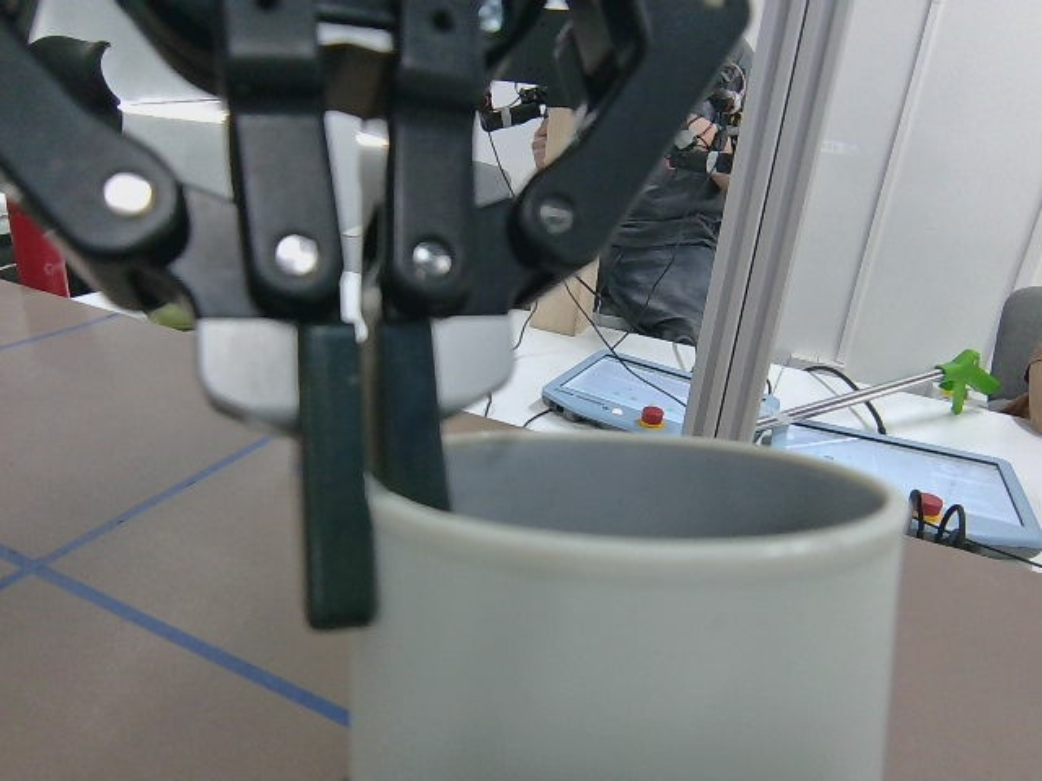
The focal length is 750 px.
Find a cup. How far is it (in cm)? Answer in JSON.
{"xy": [635, 633], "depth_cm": 9.1}
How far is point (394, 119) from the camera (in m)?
0.104
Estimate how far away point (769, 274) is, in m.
0.617
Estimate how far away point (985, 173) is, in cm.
215.2
